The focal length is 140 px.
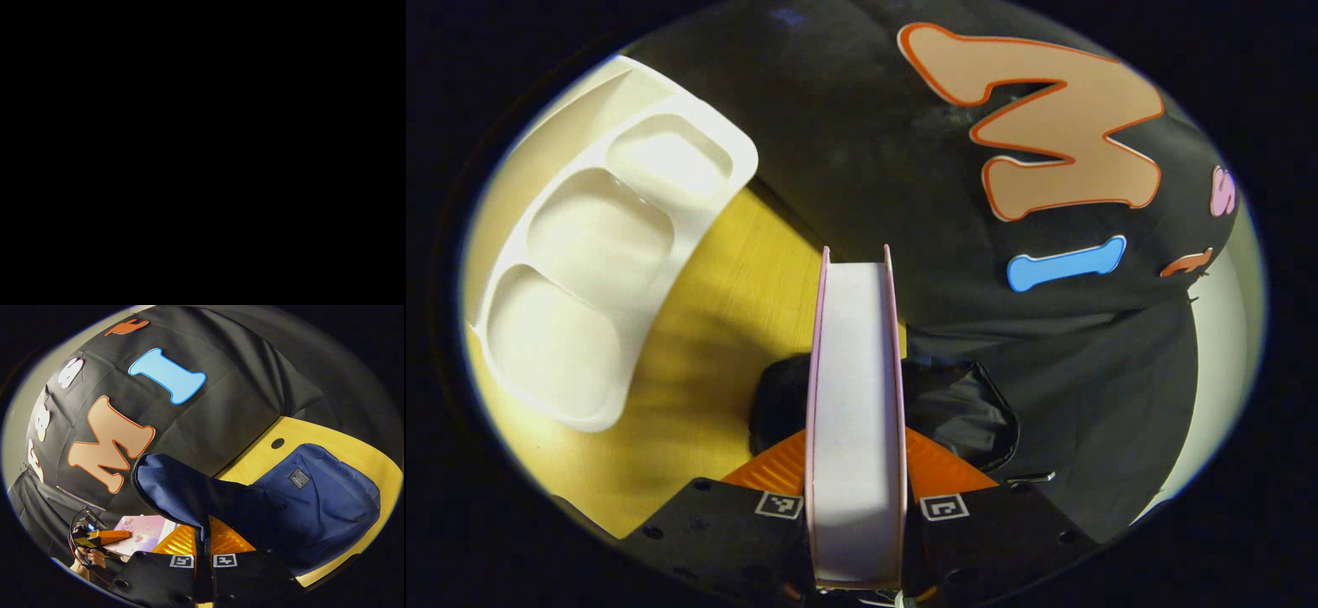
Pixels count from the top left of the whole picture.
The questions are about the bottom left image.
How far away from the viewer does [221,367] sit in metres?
0.418

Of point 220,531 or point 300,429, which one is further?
point 300,429

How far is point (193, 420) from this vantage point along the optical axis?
48.3 cm

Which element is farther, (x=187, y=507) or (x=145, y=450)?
(x=145, y=450)

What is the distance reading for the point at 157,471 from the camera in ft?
0.393

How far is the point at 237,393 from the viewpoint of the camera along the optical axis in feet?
1.513

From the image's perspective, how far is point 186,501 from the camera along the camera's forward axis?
110mm

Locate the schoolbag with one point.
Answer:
(321,502)

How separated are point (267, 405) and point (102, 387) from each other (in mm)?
725

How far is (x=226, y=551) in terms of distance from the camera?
0.070m

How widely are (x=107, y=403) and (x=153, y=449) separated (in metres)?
0.308

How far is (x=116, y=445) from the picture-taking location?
0.468 m

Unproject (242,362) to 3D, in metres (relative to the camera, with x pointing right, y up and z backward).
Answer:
(0.167, 0.440, -0.408)

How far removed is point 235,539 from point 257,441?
555 millimetres

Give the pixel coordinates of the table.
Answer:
(359,448)

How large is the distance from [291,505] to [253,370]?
1.842 ft

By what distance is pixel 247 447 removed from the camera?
0.585 meters

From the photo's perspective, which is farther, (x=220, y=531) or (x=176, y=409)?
(x=176, y=409)

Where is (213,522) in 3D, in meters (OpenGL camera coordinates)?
(0.011, -0.070, -0.111)
